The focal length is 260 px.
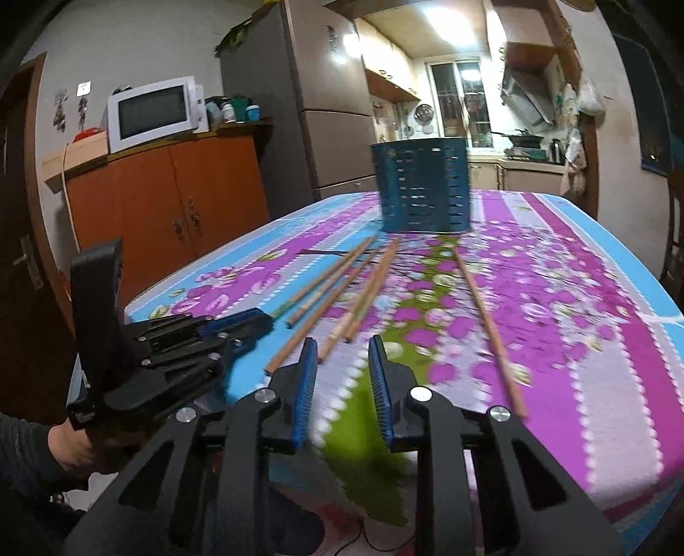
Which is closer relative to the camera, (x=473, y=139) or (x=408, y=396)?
(x=408, y=396)

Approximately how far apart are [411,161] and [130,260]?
0.860m

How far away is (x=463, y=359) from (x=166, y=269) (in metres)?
0.940

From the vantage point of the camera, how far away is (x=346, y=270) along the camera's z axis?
0.298 metres

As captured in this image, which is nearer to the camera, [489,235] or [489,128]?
[489,235]

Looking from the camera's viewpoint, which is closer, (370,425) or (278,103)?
(370,425)

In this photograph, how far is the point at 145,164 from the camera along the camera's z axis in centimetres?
63.0

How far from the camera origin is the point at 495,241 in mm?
309

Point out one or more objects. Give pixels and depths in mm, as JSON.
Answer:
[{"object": "holder", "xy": [423, 188], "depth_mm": 341}, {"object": "orange cabinet", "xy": [170, 200], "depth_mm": 747}, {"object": "microwave", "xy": [154, 111], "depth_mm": 594}]

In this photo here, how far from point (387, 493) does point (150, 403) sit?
0.128 metres

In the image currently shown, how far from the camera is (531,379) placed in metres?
0.118

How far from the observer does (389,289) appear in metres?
0.245

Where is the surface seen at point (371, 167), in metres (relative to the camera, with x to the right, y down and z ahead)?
(0.153, -0.619, 1.312)

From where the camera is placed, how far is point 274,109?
0.975 meters

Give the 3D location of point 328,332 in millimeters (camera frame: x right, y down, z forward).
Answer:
(-11, 39, 201)

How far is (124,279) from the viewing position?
640 mm

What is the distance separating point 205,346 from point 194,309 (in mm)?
149

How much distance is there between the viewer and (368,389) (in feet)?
0.473
